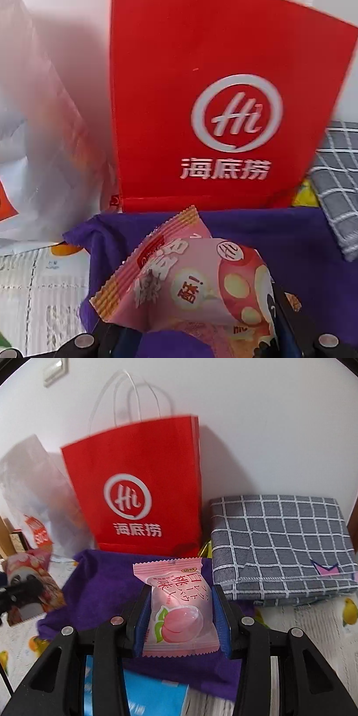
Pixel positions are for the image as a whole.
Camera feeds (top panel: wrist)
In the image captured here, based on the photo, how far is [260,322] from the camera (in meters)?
0.076

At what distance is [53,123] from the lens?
8.79 inches

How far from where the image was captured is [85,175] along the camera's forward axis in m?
0.277

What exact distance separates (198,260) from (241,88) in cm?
17.8

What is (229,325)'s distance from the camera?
7.8 cm

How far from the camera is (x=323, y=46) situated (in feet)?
0.655

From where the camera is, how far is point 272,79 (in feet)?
0.719

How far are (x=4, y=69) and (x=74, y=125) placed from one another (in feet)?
0.373

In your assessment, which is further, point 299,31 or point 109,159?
point 109,159

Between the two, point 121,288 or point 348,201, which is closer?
point 121,288

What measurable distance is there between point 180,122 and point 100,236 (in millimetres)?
141

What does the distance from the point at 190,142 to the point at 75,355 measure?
218 mm

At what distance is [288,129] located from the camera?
0.846ft

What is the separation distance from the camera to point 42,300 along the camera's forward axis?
0.239 metres

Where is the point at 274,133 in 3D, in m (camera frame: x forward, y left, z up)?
(0.259, -0.094, 0.048)

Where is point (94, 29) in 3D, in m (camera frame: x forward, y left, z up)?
(0.269, 0.101, 0.177)

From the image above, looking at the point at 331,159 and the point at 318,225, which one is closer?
the point at 318,225

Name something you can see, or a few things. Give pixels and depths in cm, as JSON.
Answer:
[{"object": "pink mushroom-print snack bag", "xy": [197, 293], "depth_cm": 7.9}, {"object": "purple cloth", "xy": [333, 266], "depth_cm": 28.4}]
